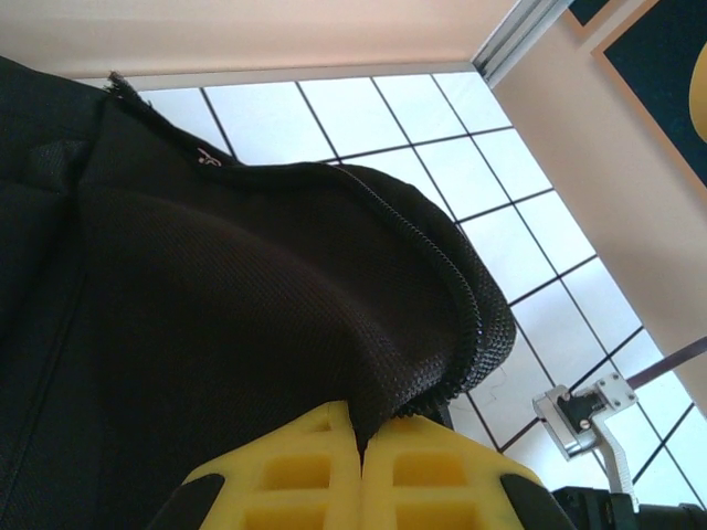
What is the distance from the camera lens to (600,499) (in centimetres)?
23.1

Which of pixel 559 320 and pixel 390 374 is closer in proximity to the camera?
pixel 390 374

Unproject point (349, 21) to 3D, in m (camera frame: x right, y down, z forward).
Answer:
(-0.002, -0.258, 0.455)

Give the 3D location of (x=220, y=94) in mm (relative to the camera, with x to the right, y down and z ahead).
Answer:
(-120, -159, 398)

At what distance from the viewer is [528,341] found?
433 millimetres

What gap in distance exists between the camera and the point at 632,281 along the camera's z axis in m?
0.586

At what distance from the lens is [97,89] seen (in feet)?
1.121

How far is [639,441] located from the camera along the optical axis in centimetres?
44.1

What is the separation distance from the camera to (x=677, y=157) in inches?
20.38

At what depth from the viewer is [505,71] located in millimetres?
643

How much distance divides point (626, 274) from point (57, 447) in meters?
0.649

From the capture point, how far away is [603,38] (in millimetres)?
543

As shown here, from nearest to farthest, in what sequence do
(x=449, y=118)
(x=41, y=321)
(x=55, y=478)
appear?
1. (x=55, y=478)
2. (x=41, y=321)
3. (x=449, y=118)

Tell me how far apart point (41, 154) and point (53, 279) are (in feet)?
0.290

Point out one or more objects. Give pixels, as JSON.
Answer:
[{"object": "backpack", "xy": [221, 331]}]

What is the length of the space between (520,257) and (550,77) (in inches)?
11.69

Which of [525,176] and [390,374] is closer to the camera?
[390,374]
